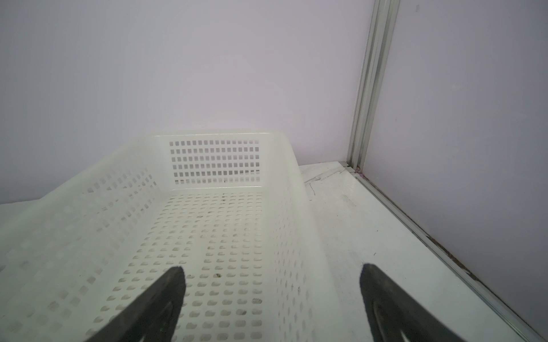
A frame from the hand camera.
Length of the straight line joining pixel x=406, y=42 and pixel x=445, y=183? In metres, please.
0.239 metres.
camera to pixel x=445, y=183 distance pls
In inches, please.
11.6 inches.
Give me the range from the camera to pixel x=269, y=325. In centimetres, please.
18.5 centimetres.
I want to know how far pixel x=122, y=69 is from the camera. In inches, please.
13.0 inches.
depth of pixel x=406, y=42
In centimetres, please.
34.2 centimetres.
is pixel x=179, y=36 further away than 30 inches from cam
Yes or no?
No.
